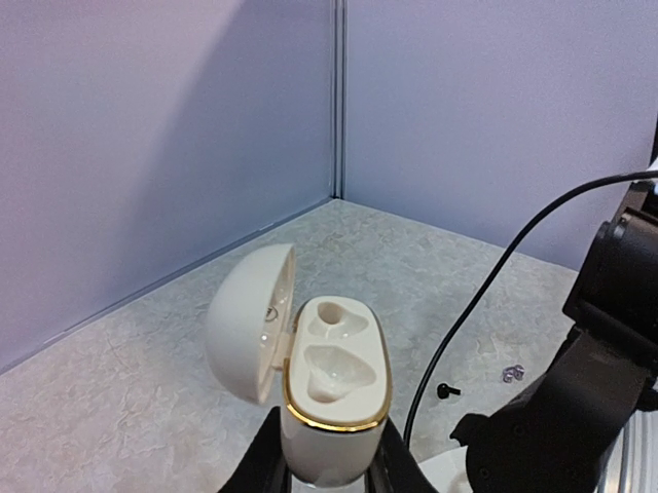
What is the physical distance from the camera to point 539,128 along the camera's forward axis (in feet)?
2.05

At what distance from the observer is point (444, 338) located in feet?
1.52

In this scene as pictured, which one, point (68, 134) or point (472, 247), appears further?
point (472, 247)

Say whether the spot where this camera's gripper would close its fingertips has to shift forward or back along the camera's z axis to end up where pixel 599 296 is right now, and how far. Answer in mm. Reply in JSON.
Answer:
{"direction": "forward", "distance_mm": 44}

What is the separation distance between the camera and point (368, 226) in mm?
804

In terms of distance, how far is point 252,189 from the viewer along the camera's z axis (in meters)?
0.75

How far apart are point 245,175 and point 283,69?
255 millimetres

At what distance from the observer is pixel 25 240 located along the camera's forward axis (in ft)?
1.28

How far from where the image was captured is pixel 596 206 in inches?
23.66

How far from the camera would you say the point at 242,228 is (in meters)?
0.76

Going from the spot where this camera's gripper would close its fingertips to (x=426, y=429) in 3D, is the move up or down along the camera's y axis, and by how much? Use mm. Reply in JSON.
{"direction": "down", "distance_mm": 158}

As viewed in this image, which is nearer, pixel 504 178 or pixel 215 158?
pixel 215 158

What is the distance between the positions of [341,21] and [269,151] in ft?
1.34

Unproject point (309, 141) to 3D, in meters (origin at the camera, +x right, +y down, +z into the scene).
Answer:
(-0.040, -0.254, 0.861)

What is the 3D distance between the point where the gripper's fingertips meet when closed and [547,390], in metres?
0.08

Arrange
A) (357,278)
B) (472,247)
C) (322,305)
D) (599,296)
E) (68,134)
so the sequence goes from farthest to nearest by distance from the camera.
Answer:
(472,247), (357,278), (68,134), (599,296), (322,305)

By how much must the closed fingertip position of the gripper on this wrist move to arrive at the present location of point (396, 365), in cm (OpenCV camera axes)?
(9.2, 11.0, 34.1)

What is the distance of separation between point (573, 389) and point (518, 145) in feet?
2.36

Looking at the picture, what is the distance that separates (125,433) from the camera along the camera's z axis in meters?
0.32

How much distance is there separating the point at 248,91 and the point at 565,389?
2.339 ft

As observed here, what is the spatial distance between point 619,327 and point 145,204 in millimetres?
635

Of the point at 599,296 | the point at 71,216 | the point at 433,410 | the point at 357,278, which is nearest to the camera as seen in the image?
the point at 599,296

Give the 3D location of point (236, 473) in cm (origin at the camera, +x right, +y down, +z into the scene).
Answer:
(-1.9, 5.1, 6.3)

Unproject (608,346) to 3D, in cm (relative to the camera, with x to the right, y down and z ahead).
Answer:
(12.9, 4.8, 11.9)

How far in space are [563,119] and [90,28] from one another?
873mm

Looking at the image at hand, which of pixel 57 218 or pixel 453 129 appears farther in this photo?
pixel 453 129

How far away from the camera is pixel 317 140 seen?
884 millimetres
